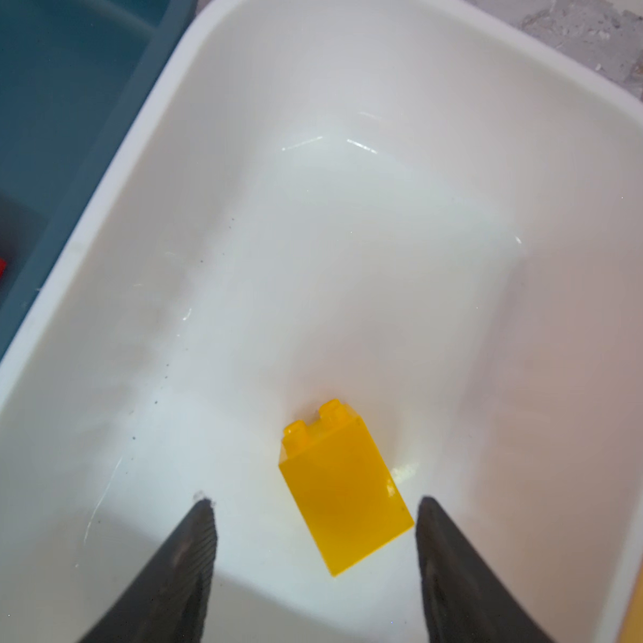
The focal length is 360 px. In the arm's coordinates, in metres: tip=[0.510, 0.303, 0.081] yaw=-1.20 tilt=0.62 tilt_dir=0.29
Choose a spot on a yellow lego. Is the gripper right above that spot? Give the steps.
Yellow lego: at (344, 484)
Spot straight below the gripper: (305, 489)
Error right in the picture ~ 0.013 m
Error up in the picture ~ 0.001 m
Picture right, in the arm's axes = (cos(yaw), sin(yaw)) = (cos(-1.20), sin(-1.20)) = (0.362, -0.932)
Picture up, in the arm's axes = (-sin(yaw), cos(yaw)) = (0.932, 0.362)
Move = error right * picture right + error up * picture up = 0.013 * (0.362, -0.932) + 0.001 * (0.932, 0.362) = (0.006, -0.012) m
New position = tip + move = (0.510, 0.303) + (0.006, -0.012) = (0.516, 0.291) m
Length of the move = sqrt(0.006**2 + (-0.012)**2) = 0.013 m
Lined up (within 0.02 m)? 0.013 < 0.02, so yes
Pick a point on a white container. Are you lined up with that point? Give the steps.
White container: at (630, 166)
Spot straight below the gripper: (305, 489)
Error right in the picture ~ 0.100 m
Error up in the picture ~ 0.093 m
Picture right, in the arm's axes = (cos(yaw), sin(yaw)) = (cos(-1.20), sin(-1.20)) = (0.362, -0.932)
Picture up, in the arm's axes = (-sin(yaw), cos(yaw)) = (0.932, 0.362)
Move = error right * picture right + error up * picture up = 0.100 * (0.362, -0.932) + 0.093 * (0.932, 0.362) = (0.123, -0.060) m
New position = tip + move = (0.510, 0.303) + (0.123, -0.060) = (0.633, 0.243) m
Length of the move = sqrt(0.123**2 + (-0.060)**2) = 0.137 m
Lined up (within 0.02 m)? 0.137 >= 0.02, so no
